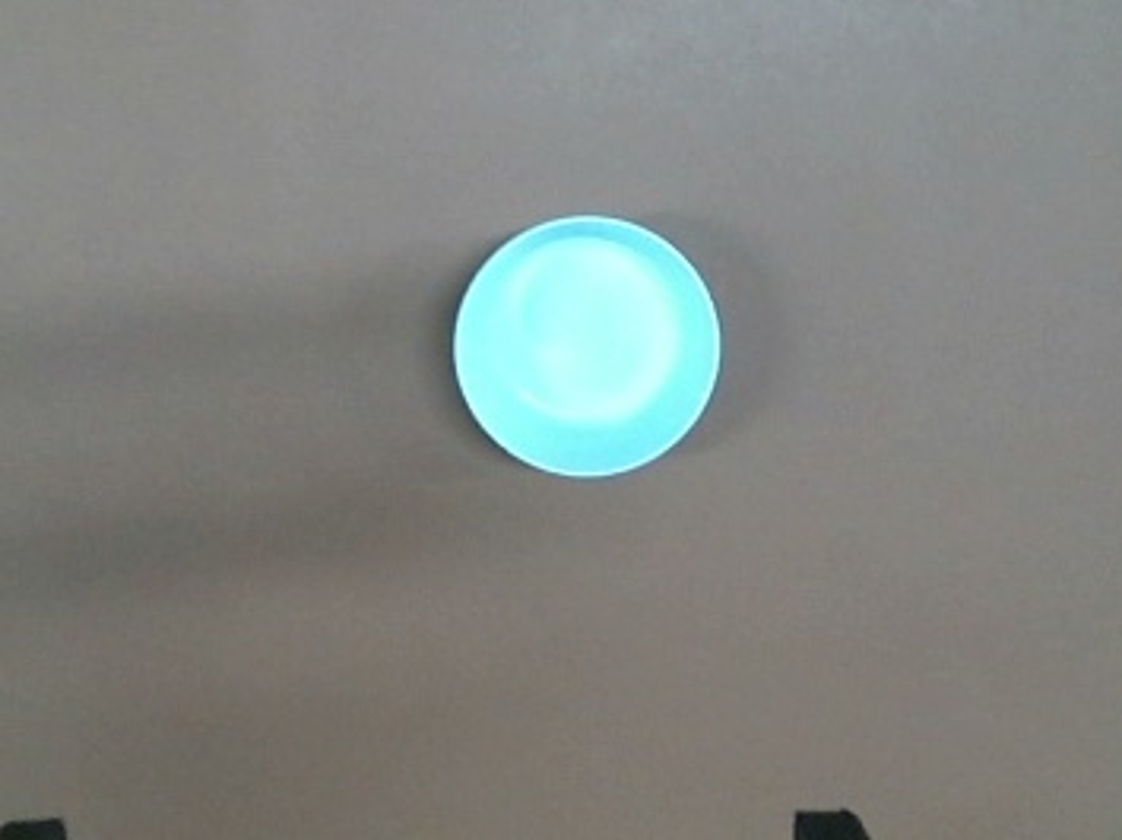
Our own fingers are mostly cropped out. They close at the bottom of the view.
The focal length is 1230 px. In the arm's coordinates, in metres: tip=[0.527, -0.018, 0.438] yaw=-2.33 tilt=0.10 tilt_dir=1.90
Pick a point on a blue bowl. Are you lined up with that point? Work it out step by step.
Blue bowl: at (587, 321)
Going straight down, the gripper lands at: (526, 326)
Error right in the image ≈ 0.029 m
Error up in the image ≈ 0.003 m
Image right, in the arm's axes = (cos(yaw), sin(yaw)) = (cos(-2.33), sin(-2.33)) = (-0.688, -0.725)
Image up, in the arm's axes = (-sin(yaw), cos(yaw)) = (0.725, -0.688)
Move = error right × image right + error up × image up = 0.029 × (-0.688, -0.725) + 0.003 × (0.725, -0.688) = (-0.018, -0.023) m
Goal = tip + move = (0.527, -0.018) + (-0.018, -0.023) = (0.509, -0.041) m
Distance to move = √((-0.018)² + (-0.023)²) = 0.029 m
Lined up (within 0.02 m)? 0.029 ≥ 0.02, so no
